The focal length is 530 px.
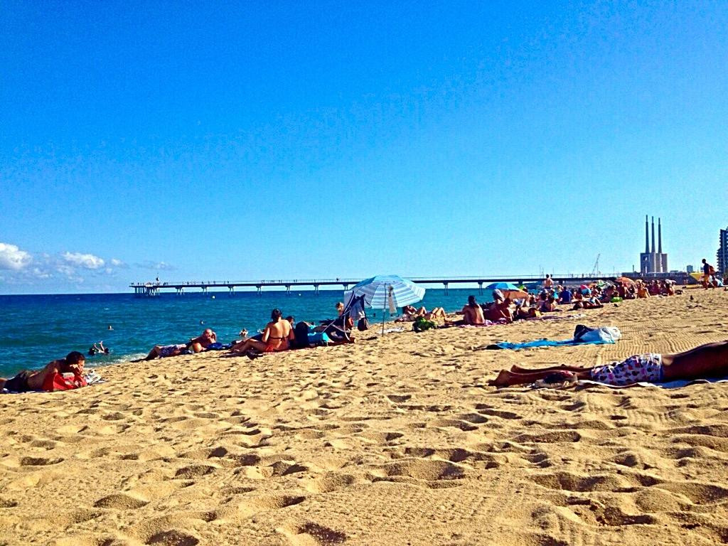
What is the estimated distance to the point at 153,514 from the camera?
257cm

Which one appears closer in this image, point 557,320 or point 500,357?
point 500,357

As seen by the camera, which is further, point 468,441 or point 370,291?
point 370,291

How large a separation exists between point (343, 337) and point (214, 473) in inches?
341

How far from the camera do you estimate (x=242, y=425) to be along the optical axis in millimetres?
4332

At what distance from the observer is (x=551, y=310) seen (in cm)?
1827

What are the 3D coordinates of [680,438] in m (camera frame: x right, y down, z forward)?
(1.73, 0.91, 2.91)

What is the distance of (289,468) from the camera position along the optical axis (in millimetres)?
3066

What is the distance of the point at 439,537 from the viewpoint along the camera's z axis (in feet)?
6.82

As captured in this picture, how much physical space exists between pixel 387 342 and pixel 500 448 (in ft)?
27.3

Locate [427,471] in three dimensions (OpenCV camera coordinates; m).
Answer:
(0.34, 1.05, 2.81)

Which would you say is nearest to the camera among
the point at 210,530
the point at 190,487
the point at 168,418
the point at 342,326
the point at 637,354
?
the point at 210,530

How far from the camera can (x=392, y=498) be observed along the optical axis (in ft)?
8.23

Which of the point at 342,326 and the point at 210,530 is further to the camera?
the point at 342,326

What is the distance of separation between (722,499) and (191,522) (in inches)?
88.2

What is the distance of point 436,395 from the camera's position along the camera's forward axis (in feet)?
16.0

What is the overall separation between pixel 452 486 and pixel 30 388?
23.5 feet

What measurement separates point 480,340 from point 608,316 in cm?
542

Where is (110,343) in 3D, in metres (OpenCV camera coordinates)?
(-8.65, 2.39, 18.12)

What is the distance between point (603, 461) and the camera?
2703mm

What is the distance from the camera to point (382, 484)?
105 inches

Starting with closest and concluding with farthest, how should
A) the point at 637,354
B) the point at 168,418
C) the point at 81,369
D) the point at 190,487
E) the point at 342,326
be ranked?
1. the point at 190,487
2. the point at 168,418
3. the point at 637,354
4. the point at 81,369
5. the point at 342,326

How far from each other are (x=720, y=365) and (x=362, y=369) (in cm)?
422
